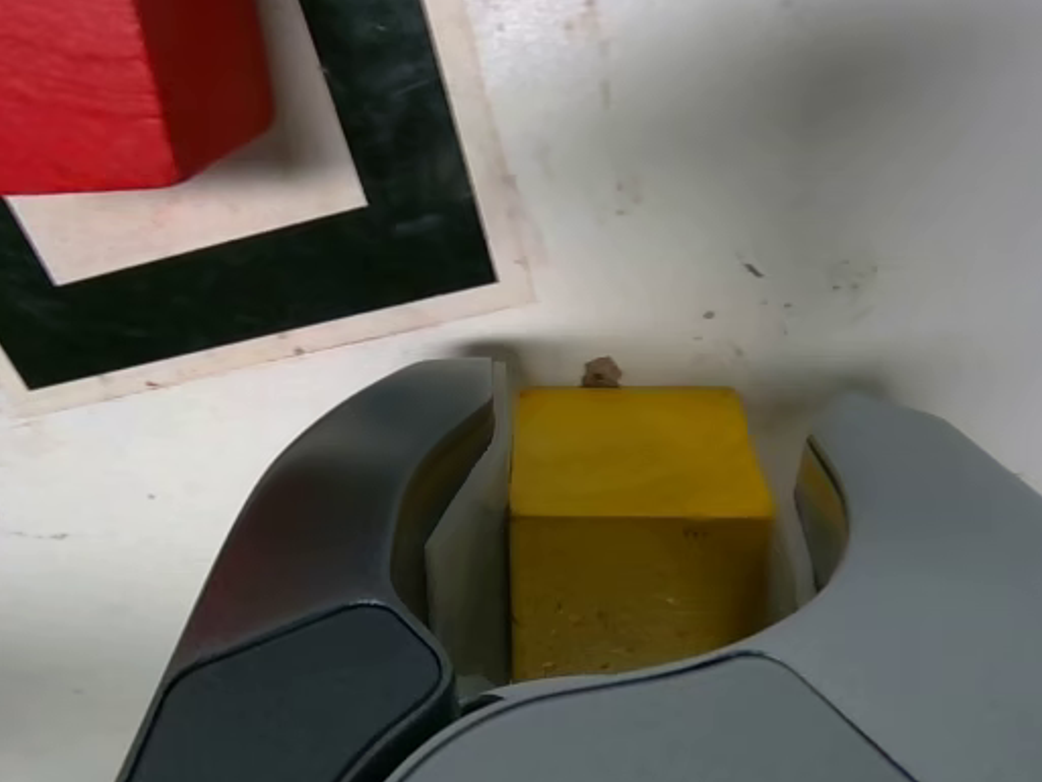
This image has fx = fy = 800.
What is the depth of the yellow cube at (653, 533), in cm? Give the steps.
Actual span: about 3.6 cm
Endpoints: (510, 533), (772, 533)
Span in pixels = 772 - 510 = 262 px
Distance = focal length * actual span / span in pixels = 800 * 3.6 / 262 = 11.0 cm
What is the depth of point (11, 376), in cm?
15.4
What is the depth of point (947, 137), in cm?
11.6
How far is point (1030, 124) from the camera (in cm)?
11.4
